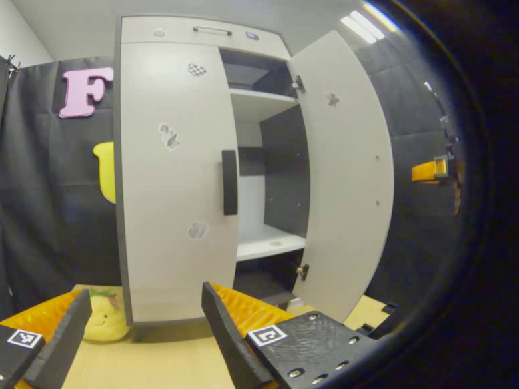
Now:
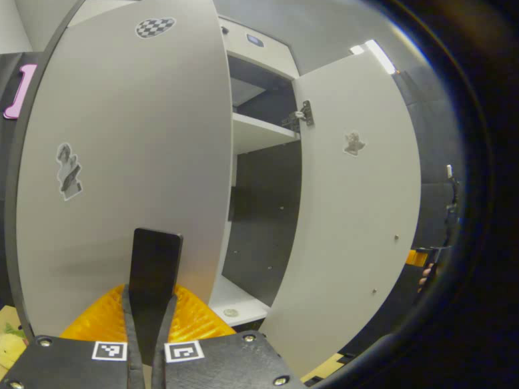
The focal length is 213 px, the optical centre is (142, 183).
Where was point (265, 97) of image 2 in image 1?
[270, 76]
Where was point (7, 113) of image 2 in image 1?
[63, 113]
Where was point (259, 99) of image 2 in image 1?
[266, 77]
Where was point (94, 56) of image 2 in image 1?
[169, 75]
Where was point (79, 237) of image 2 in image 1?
[186, 166]
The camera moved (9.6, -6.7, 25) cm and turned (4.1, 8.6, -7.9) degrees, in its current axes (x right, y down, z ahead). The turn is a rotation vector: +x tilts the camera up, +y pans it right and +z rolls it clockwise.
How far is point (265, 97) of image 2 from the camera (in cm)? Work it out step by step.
Same point in image 1: (270, 76)
Lens distortion: too large to triangulate
Estimated depth ≈ 46.0 cm
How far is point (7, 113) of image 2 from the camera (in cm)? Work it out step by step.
Same point in image 1: (63, 113)
Lens distortion: too large to triangulate
Estimated depth ≈ 75.7 cm
